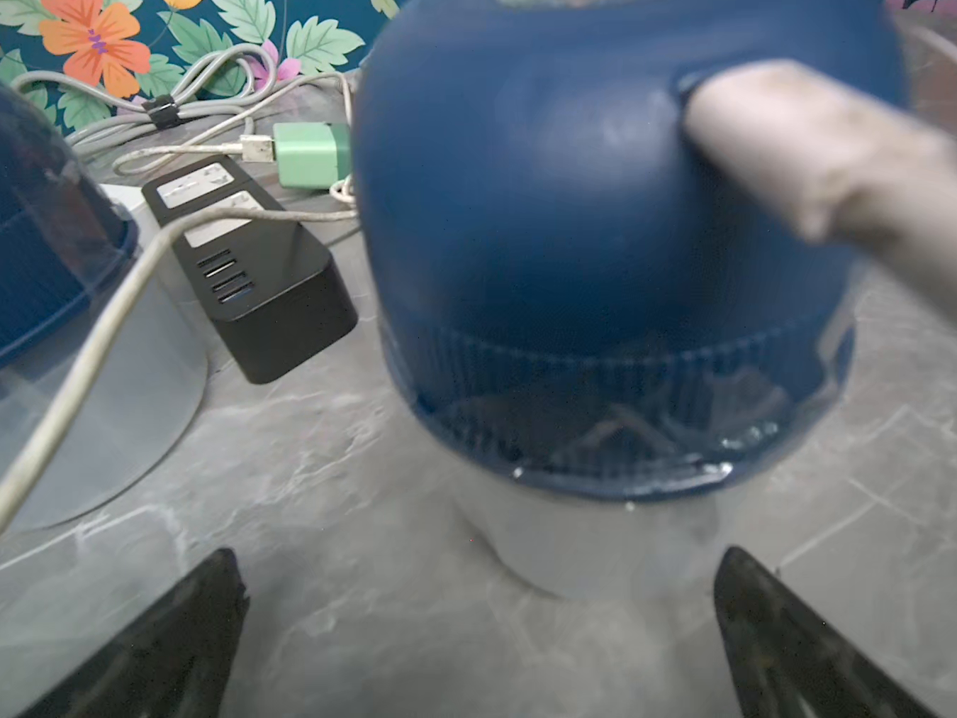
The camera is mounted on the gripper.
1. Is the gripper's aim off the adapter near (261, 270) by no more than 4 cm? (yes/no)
no
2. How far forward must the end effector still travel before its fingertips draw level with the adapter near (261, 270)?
107 mm
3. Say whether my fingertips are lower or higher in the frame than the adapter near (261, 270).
lower
